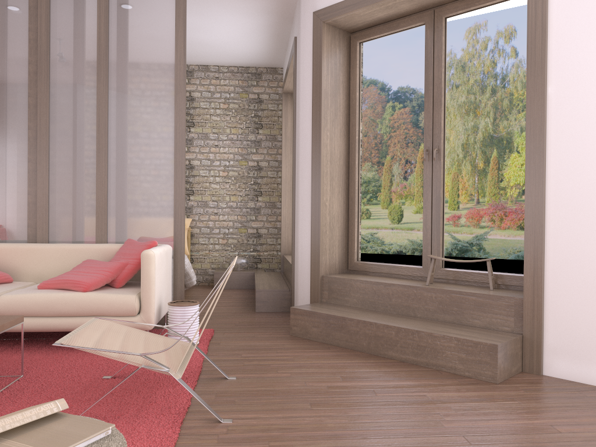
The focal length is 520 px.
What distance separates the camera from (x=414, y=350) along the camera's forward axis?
139 inches

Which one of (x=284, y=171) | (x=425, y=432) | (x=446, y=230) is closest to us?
(x=425, y=432)

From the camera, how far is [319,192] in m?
4.66

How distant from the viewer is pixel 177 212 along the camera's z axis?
478 centimetres

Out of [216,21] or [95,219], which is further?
[216,21]

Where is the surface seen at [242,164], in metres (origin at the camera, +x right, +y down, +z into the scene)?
(-0.82, -0.88, 7.65)

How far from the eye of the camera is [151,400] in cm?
276

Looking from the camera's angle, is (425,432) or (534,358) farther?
(534,358)

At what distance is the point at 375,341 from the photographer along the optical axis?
12.3 ft

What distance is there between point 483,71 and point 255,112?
424 cm

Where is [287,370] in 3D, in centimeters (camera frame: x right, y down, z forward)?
(-7, 96, 337)

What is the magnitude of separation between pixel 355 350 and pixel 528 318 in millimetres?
1240

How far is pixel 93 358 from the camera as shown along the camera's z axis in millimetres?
3545

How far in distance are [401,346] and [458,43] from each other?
7.96 feet

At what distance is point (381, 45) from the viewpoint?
4.66 metres

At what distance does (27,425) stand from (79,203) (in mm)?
3527

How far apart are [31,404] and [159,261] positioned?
1.46 metres

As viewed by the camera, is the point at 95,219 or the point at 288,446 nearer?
the point at 288,446

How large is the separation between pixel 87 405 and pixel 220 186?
518 cm

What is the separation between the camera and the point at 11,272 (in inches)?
174

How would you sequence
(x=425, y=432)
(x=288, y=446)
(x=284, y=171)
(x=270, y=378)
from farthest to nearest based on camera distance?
(x=284, y=171) → (x=270, y=378) → (x=425, y=432) → (x=288, y=446)

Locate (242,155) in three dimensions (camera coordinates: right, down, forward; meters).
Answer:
(-0.82, -1.01, 7.65)

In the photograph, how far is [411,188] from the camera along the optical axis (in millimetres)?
4438
